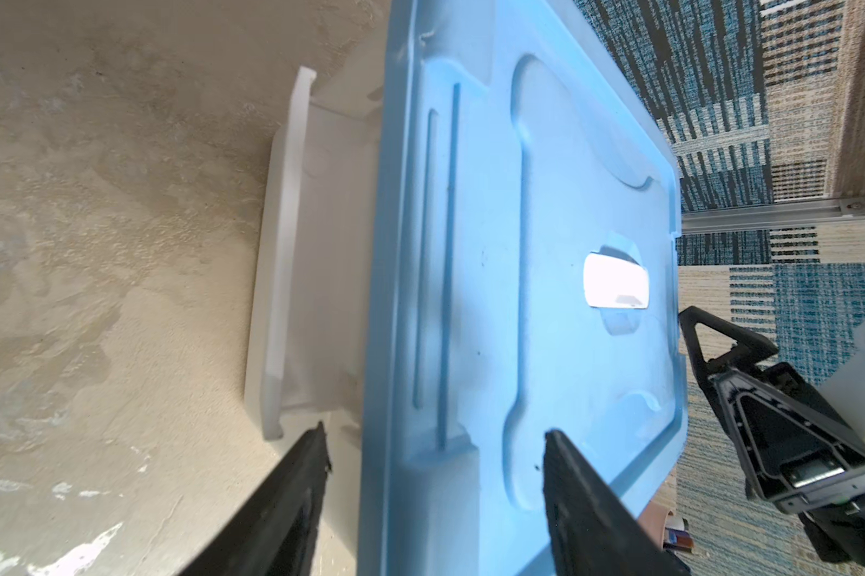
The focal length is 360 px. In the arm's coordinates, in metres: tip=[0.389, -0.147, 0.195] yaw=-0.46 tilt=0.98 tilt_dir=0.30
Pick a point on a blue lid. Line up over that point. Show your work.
Blue lid: pixel (529, 172)
Going straight down, the gripper lands at: (416, 448)
Error right in the picture ≈ 0.054 m
Error up in the picture ≈ 0.083 m
Picture right, in the arm's axes = (cos(yaw), sin(yaw)) = (cos(-0.46), sin(-0.46)) = (0.896, -0.444)
Picture up, in the arm's axes = (-sin(yaw), cos(yaw)) = (0.444, 0.896)
Move = error right × picture right + error up × picture up = 0.054 × (0.896, -0.444) + 0.083 × (0.444, 0.896) = (0.085, 0.050) m
Target = tip + move = (0.389, -0.147) + (0.085, 0.050) = (0.474, -0.097) m
Distance to move = √(0.085² + 0.050²) = 0.099 m
Lined up to begin with (within 0.02 m)? 0.099 ≥ 0.02, so no
